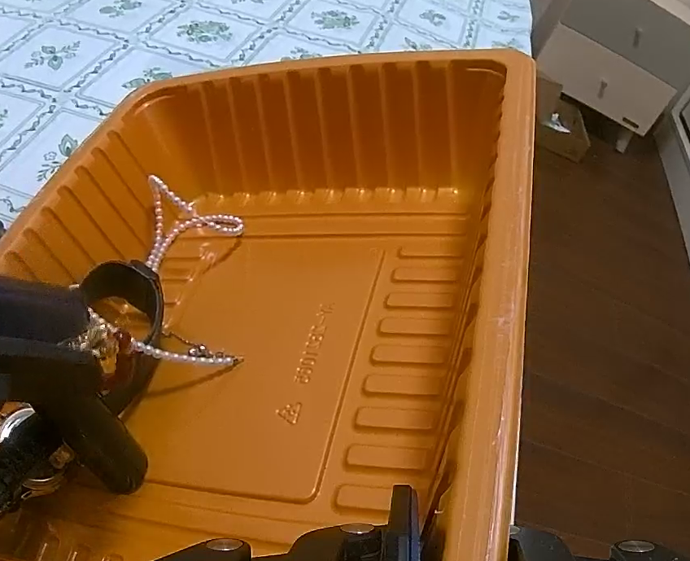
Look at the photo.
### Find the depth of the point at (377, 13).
57.8 cm

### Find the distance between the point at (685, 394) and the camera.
111.1 cm

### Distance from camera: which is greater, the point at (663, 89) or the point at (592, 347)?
the point at (663, 89)

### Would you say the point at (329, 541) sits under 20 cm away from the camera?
yes

